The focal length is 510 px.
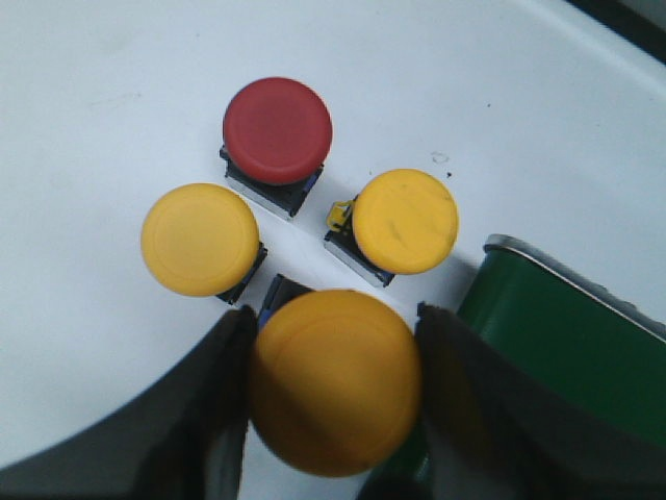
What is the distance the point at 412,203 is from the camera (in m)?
0.181

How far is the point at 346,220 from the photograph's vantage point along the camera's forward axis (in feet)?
0.710

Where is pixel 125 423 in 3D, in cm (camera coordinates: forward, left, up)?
(7.3, 3.0, -2.8)

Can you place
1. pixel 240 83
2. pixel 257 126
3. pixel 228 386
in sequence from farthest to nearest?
pixel 240 83, pixel 257 126, pixel 228 386

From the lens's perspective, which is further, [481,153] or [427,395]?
[481,153]

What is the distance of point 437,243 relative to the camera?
180 millimetres

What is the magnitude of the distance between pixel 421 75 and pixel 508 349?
15.2 cm

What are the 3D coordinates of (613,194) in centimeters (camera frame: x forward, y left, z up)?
(27.7, -15.1, 1.8)

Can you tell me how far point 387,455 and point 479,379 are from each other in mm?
35

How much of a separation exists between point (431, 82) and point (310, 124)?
0.117 metres

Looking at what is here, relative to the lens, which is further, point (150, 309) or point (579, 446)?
point (150, 309)

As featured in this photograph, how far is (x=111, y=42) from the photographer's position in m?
0.252

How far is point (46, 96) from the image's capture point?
244 millimetres

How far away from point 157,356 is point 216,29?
162mm

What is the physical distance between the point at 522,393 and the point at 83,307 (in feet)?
0.676

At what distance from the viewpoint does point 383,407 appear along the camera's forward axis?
109 mm

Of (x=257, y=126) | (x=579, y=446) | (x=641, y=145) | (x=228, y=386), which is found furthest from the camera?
(x=641, y=145)

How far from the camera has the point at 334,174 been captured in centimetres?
25.7

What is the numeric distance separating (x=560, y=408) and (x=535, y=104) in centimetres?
23.3

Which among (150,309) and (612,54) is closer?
(150,309)

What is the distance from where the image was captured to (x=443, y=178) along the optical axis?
26.5 cm

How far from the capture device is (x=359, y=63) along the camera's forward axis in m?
0.268

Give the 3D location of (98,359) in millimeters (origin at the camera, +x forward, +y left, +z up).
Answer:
(229, 105, -59)
